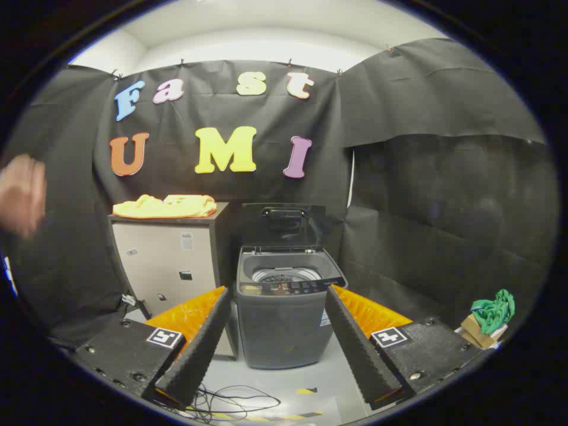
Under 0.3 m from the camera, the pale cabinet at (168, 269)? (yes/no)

No

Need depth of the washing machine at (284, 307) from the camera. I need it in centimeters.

50.0 cm

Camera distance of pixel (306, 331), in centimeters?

53.6 cm

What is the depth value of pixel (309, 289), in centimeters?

54.0 cm

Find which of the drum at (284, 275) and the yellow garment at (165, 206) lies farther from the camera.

The drum

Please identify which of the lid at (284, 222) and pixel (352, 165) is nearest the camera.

The lid at (284, 222)

